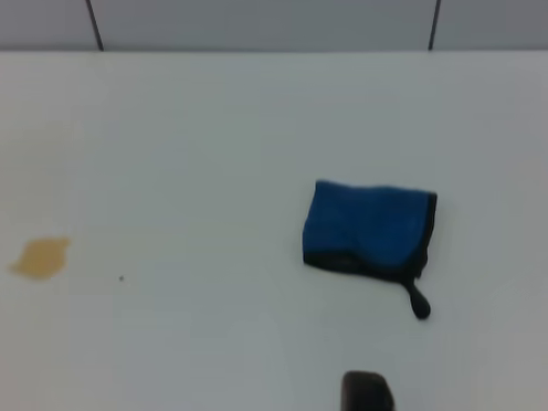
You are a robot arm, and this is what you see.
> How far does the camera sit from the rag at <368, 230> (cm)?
I'd say 63.9 centimeters.
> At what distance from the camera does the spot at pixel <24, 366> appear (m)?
Roughly 0.577 meters from the viewpoint.
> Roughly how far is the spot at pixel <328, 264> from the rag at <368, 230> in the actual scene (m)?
Straight line: 0.051 meters.
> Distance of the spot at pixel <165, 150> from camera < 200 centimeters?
Yes.
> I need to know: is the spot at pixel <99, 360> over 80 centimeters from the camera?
No.
